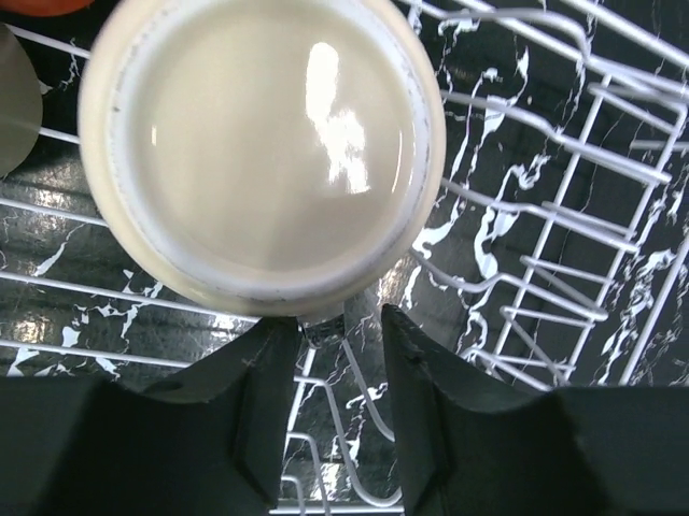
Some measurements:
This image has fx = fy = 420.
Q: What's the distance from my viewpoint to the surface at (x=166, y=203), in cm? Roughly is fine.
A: 9 cm
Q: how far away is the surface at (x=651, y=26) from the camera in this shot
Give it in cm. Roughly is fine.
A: 24 cm
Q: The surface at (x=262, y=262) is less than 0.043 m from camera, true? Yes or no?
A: no
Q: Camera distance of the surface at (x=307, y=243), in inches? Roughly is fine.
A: 4 in
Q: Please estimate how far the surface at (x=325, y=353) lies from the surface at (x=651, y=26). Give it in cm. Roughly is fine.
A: 26 cm
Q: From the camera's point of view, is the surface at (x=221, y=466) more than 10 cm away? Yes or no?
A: no
